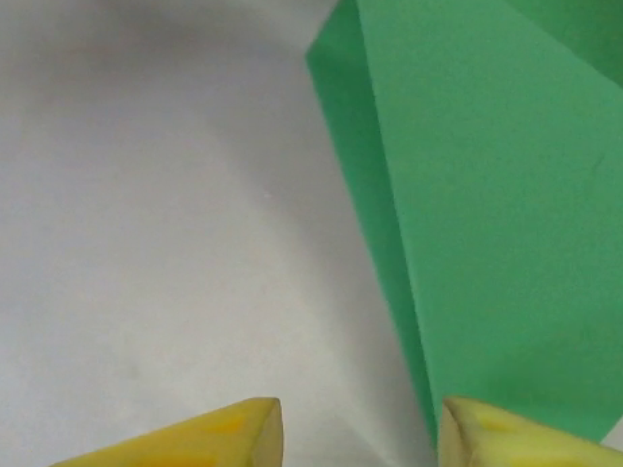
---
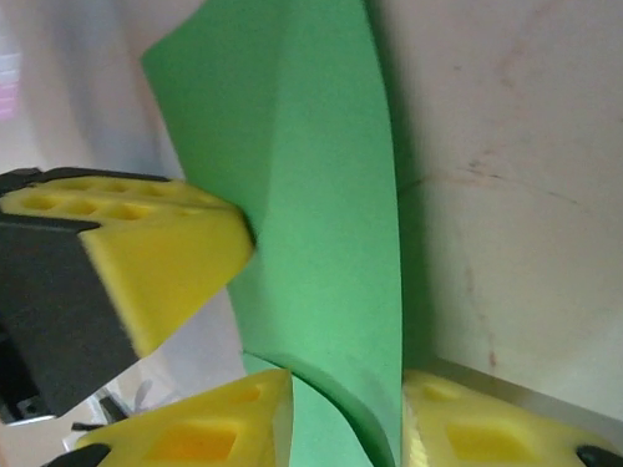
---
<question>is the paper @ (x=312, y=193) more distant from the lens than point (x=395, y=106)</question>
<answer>yes</answer>
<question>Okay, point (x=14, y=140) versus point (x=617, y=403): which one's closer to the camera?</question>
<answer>point (x=617, y=403)</answer>
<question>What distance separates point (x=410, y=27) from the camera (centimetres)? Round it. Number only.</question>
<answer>7</answer>
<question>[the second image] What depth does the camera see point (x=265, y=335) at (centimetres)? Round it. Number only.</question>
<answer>15</answer>
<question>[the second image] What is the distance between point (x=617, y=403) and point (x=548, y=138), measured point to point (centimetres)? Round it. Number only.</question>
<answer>4</answer>
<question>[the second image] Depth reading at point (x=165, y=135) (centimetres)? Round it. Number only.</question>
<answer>16</answer>
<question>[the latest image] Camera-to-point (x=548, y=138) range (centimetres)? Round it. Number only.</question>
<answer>6</answer>
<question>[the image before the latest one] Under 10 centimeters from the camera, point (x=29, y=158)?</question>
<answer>no</answer>
